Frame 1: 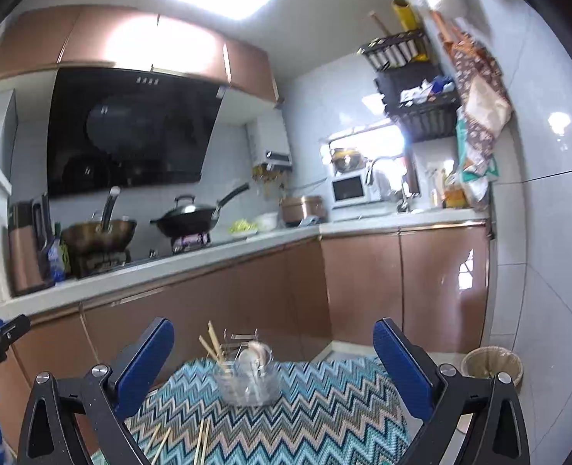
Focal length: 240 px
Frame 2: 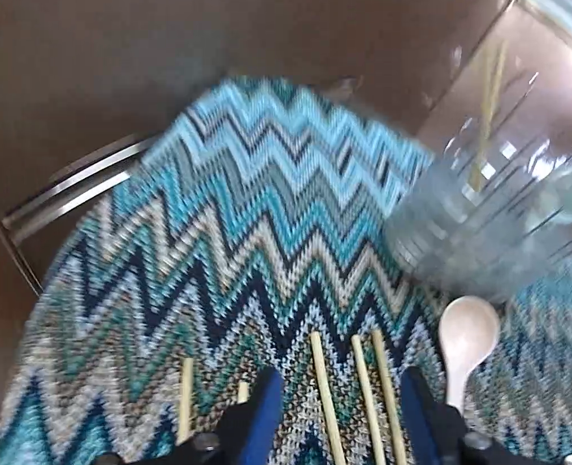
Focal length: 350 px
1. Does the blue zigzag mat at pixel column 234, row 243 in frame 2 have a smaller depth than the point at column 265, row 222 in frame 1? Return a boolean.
True
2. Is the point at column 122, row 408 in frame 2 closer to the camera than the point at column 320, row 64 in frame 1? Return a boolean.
True
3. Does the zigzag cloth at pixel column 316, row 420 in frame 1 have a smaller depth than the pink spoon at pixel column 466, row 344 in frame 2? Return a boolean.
False
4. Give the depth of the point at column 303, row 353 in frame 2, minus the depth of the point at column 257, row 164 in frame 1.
-153 cm
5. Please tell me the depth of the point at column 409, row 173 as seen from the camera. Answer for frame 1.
Approx. 142 cm
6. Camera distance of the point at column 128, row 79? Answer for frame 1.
Approx. 69 cm
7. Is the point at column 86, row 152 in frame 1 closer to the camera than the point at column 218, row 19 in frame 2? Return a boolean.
False
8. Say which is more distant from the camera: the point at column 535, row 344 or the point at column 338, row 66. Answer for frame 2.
The point at column 338, row 66
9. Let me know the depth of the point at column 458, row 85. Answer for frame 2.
Approx. 95 cm
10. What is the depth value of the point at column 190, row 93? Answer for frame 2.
Approx. 33 cm
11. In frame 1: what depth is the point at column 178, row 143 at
Approx. 106 cm
